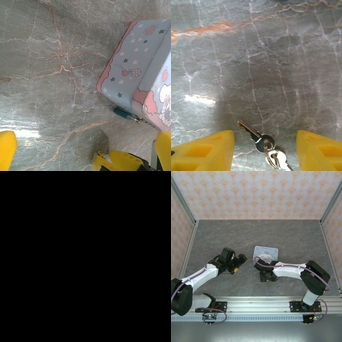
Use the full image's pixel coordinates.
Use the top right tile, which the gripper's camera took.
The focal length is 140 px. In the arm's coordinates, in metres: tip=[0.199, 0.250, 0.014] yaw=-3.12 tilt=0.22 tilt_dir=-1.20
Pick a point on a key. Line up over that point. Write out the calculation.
Key: pixel (252, 131)
Where the gripper would land: (265, 135)
Gap right in the image ≈ -0.009 m
Gap up in the image ≈ 0.003 m
Image right, in the arm's axes = (cos(yaw), sin(yaw)) = (cos(-3.12), sin(-3.12)) = (-1.000, -0.022)
Image up, in the arm's axes = (-sin(yaw), cos(yaw)) = (0.022, -1.000)
Move = gap right × image right + gap up × image up = -0.009 × (-1.000, -0.022) + 0.003 × (0.022, -1.000) = (0.009, -0.003) m
Goal = tip + move = (0.199, 0.250) + (0.009, -0.003) = (0.208, 0.247) m
Length of the move = √(0.009² + (-0.003)²) = 0.009 m
Lined up before the move (within 0.02 m)? 0.009 < 0.02, so yes
